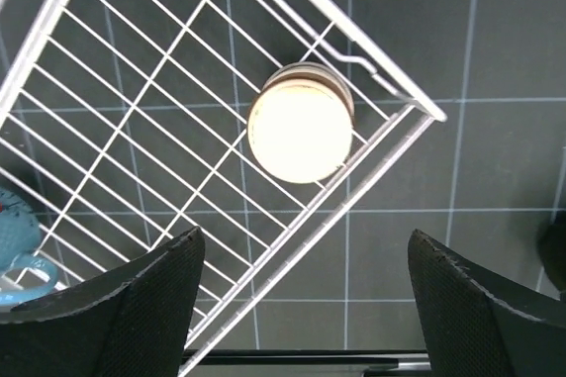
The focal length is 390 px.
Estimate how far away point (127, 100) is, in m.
0.361
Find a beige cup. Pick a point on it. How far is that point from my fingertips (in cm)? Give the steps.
Where the fingertips would meet: at (304, 237), depth ≈ 14.9 cm
Beige cup: at (303, 111), depth ≈ 23.1 cm
Ahead = object depth − fingertip depth = 23.1 − 14.9 = 8.2 cm
Right of the fingertips ≈ -0.2 cm
Down from the fingertips ≈ -6.5 cm
Distance = √(ahead² + right² + down²) = √(8.2² + (-0.2)² + (-6.5)²) = 10.5 cm
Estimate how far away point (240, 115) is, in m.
0.365
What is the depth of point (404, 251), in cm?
40.9
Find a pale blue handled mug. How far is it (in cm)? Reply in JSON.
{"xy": [17, 230], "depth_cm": 33.8}
